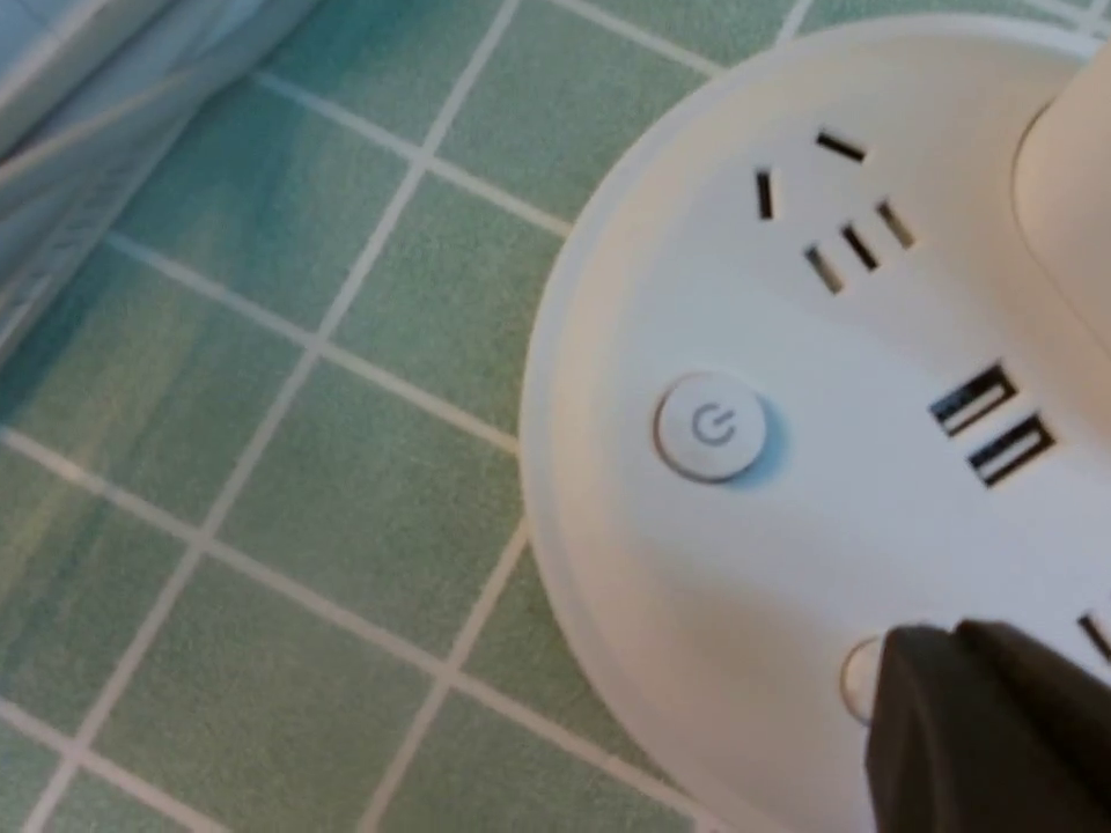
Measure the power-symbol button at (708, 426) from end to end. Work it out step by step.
True size: about 1.5 cm
Edges: (658, 410), (764, 445)
Apparent size = sqrt((764 - 658)^2 + (445 - 410)^2) = 112 px
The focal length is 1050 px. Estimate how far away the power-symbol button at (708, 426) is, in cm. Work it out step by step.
Depth = focal length * true size / apparent size = 1050 * 1.5 / 112 = 14.1 cm
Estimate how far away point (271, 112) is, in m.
0.188
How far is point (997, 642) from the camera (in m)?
0.113
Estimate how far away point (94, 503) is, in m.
0.176
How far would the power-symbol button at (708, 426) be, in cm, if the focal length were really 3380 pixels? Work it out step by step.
Depth = focal length * true size / apparent size = 3380 * 1.5 / 112 = 45.3 cm
